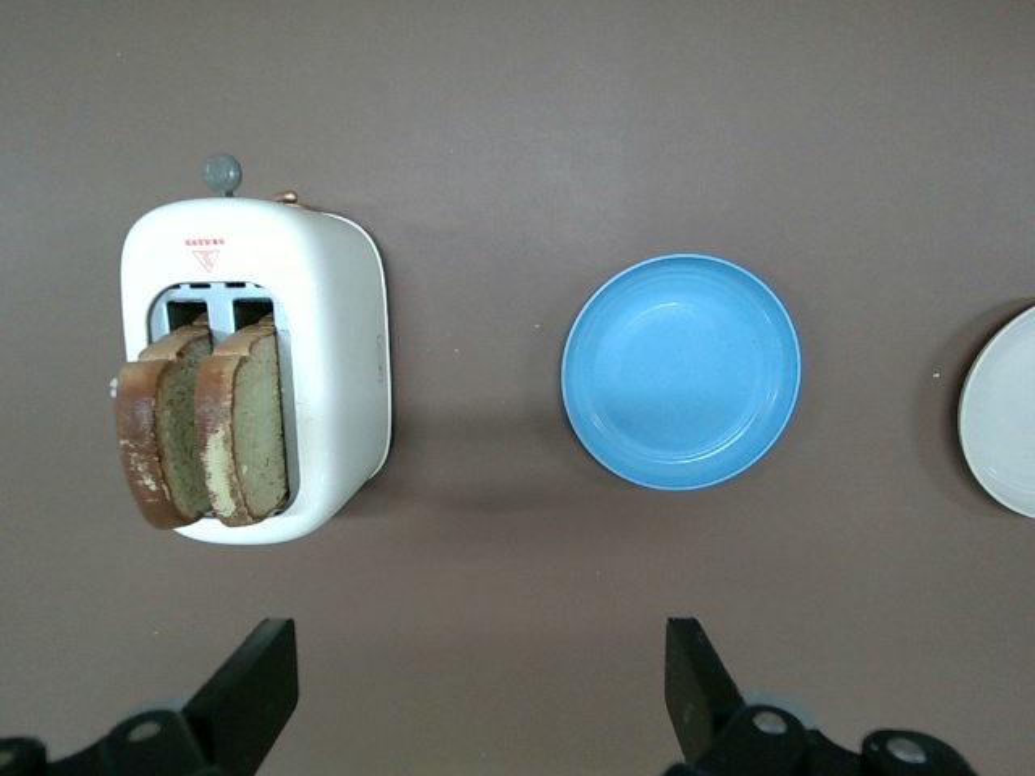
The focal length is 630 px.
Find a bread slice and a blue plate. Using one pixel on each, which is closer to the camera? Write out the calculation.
Bread slice: at (156, 383), depth ~ 32.5 cm
Blue plate: at (681, 371), depth ~ 53.7 cm
Comparison: 32.5 < 53.7
Closer: bread slice
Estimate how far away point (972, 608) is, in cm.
57.6
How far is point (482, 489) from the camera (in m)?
0.57
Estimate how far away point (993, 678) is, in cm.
58.8
